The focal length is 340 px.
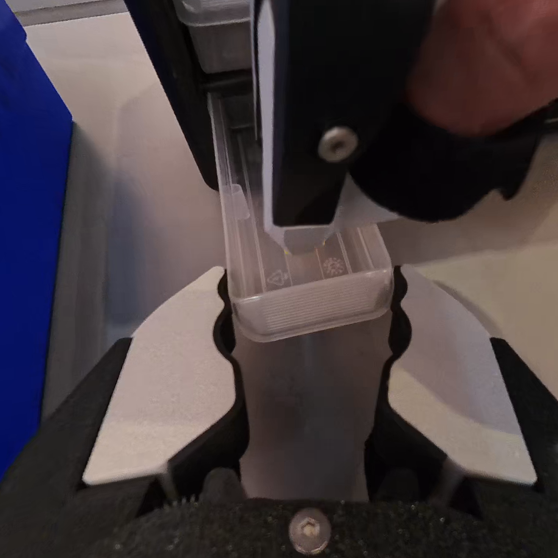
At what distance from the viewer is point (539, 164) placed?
20.1cm

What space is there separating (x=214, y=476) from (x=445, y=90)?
7.1 cm

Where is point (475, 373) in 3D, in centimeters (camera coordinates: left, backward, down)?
(-4.6, -7.3, 2.2)

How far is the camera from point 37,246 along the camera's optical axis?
195mm

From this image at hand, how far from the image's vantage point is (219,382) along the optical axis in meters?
0.08

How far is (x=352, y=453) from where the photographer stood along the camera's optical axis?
144mm

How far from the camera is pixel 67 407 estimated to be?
0.249ft

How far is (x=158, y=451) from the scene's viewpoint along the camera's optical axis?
0.07 m

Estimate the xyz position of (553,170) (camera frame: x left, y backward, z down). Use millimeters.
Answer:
(-173, -198, -68)

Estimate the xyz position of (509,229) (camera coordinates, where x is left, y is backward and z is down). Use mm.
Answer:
(-133, -183, -28)

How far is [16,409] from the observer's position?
15.6 centimetres

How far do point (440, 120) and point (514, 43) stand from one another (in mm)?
13

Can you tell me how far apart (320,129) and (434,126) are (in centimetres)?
1.9

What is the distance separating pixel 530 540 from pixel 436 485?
0.02 m

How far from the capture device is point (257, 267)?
0.15m

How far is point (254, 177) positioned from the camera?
181 mm
